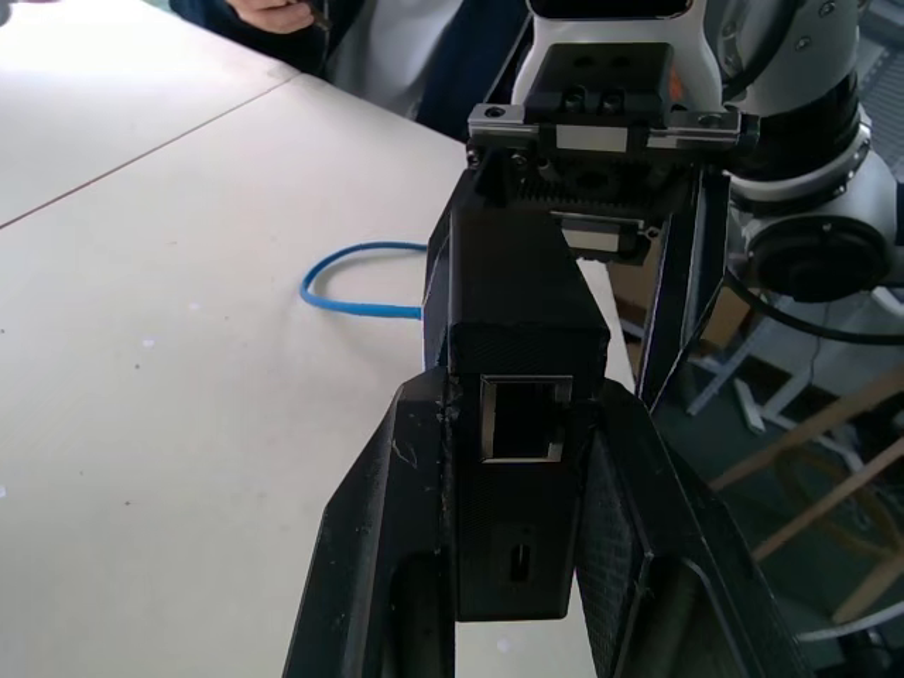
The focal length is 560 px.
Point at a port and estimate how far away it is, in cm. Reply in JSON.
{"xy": [523, 408], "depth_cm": 7.7}
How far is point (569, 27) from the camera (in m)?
0.151
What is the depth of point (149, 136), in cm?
42.7
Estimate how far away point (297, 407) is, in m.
0.274
